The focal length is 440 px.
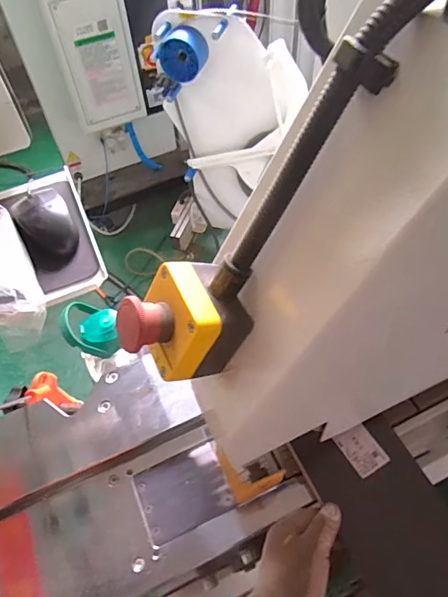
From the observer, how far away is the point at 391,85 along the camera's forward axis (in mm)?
230

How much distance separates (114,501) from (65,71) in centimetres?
153.5

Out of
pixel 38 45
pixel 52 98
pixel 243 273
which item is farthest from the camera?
pixel 52 98

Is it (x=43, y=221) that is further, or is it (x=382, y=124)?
(x=43, y=221)

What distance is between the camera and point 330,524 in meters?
0.447

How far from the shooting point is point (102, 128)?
1837 mm

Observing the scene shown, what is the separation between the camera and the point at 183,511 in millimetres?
498

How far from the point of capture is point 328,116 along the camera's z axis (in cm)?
24.5

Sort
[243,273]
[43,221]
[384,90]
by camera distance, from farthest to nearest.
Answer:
[43,221]
[243,273]
[384,90]

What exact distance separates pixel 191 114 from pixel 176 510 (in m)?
1.385

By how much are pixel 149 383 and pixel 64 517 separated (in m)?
0.175

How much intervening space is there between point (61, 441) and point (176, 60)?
114.2cm

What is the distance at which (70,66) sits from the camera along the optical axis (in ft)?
5.030

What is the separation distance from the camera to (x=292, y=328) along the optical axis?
292 millimetres

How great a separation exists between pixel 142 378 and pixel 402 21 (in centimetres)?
46.4

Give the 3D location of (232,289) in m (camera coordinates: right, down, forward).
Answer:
(0.006, -0.007, 0.320)

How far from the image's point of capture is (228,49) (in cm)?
136.9

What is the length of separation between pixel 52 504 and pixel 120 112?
155.9 centimetres

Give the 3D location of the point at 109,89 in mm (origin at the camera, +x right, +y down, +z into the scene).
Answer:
(-424, -772, 1631)

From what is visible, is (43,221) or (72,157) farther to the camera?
(72,157)

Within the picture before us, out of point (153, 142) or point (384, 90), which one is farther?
point (153, 142)

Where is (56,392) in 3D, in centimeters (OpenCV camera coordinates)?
(-23.8, 13.4, 62.9)

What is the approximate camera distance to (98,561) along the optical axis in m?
0.469
